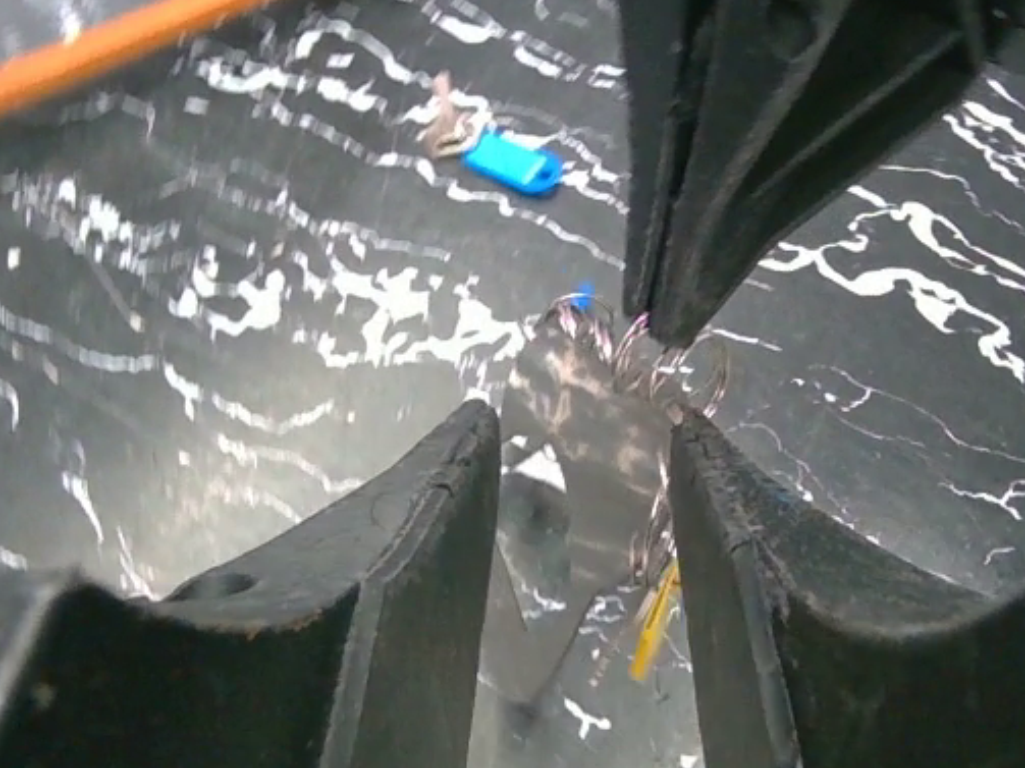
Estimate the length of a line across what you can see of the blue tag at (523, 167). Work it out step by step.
Actual size ≈ 4.2 cm
Opposite edges: (473, 147), (558, 182)
Size in the image = √((558 - 473)² + (182 - 147)²) = 92 px
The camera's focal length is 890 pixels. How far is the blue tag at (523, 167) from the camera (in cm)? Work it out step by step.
Depth = focal length · actual size / size in the image = 890 · 4.2 / 92 = 40.6 cm
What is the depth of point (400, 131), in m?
0.403
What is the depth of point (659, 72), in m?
0.141
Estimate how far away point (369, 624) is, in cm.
6.5
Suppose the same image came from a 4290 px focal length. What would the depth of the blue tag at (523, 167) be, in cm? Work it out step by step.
Depth = focal length · actual size / size in the image = 4290 · 4.2 / 92 = 195.8 cm
